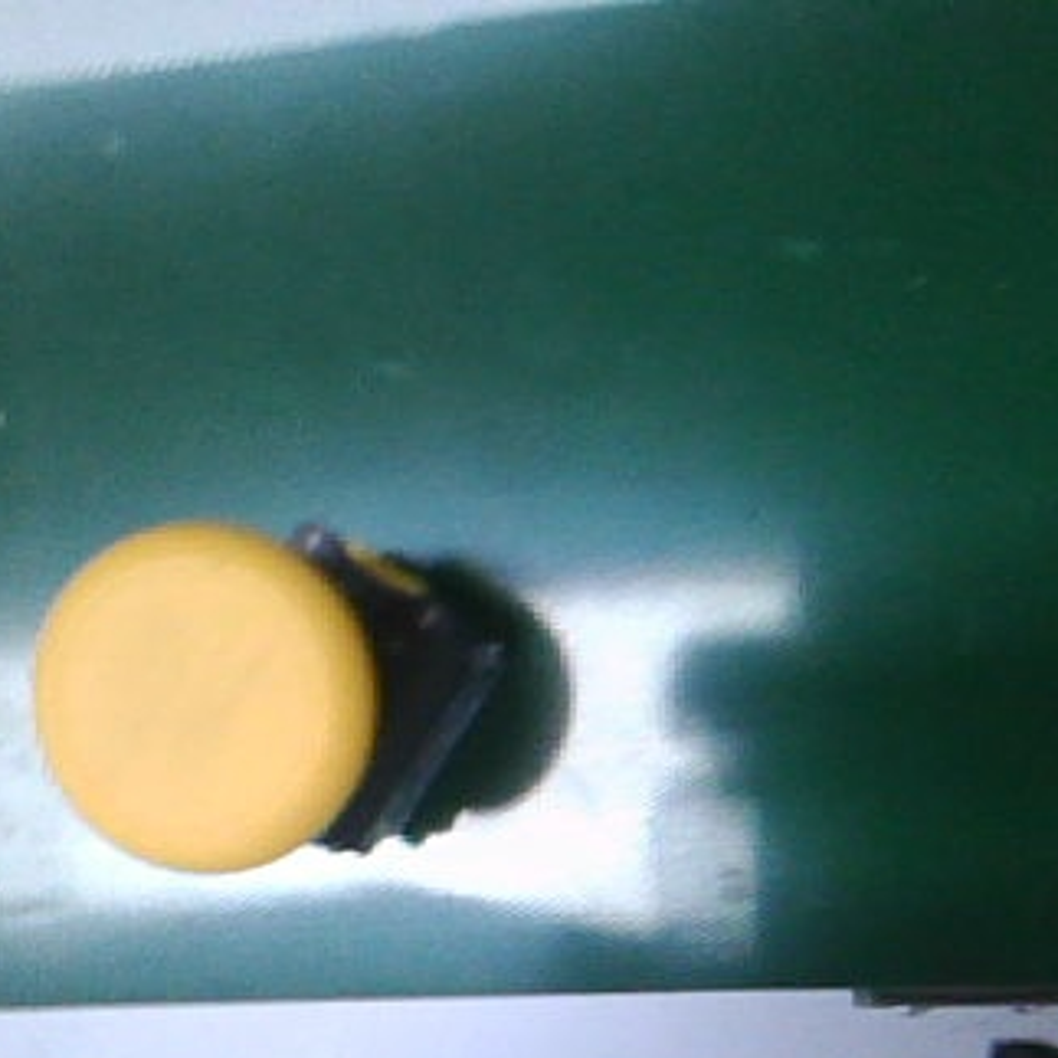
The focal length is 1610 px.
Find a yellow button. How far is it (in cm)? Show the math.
Pixel: (201, 686)
Edge pixels: (207, 525), (207, 869)
Apparent size = 869 - 525 = 344 px
Physical size: about 3.8 cm
Distance = focal length * physical size / apparent size = 1610 * 3.8 / 344 = 17.8 cm
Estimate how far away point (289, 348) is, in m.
0.24
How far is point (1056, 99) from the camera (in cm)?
22.4
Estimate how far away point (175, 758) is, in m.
0.18
